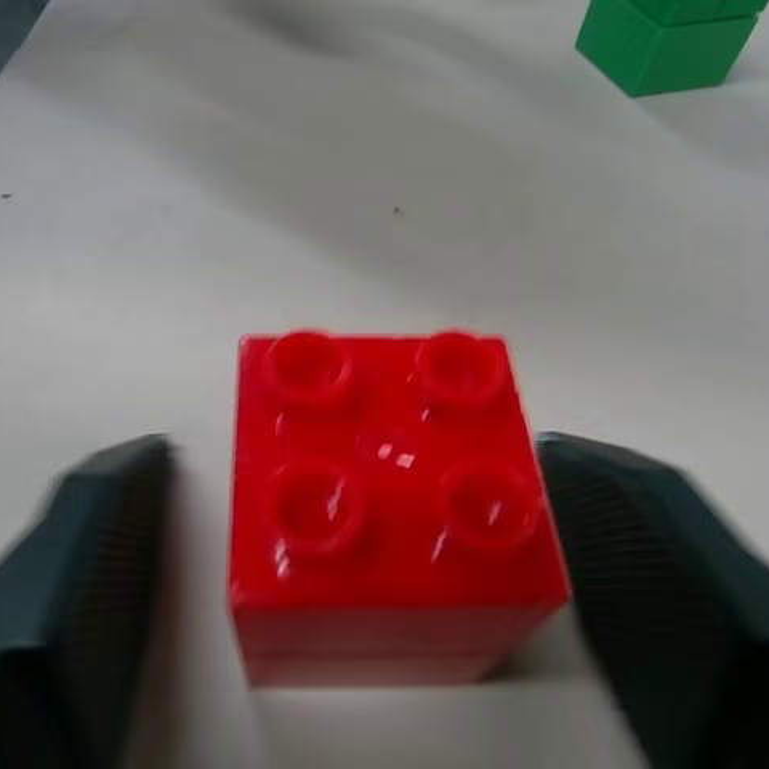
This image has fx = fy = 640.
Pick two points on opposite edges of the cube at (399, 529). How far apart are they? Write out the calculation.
Actual size ≈ 4.3 cm
Edges: (399, 337), (399, 684)
Apparent size = 684 - 337 = 347 px
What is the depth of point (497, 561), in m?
0.063
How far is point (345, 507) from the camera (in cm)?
6.3
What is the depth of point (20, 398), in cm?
10.4
